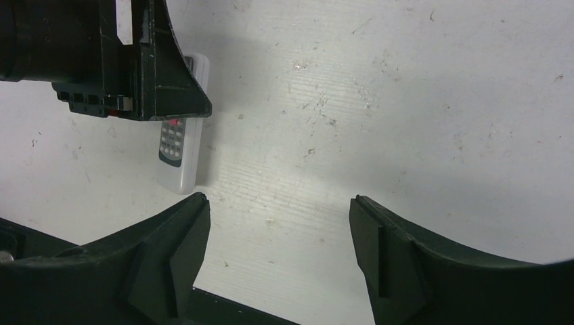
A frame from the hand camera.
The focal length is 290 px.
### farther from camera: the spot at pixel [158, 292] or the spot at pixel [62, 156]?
The spot at pixel [62, 156].

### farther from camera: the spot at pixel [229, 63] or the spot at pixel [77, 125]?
The spot at pixel [77, 125].

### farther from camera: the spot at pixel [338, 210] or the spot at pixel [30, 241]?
The spot at pixel [30, 241].

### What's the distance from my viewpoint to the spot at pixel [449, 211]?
10.2 inches.

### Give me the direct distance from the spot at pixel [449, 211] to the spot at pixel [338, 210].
3.9 inches.

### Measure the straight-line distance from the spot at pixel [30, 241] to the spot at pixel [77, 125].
6.6 inches.

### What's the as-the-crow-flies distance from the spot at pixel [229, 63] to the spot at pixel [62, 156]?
9.2 inches.

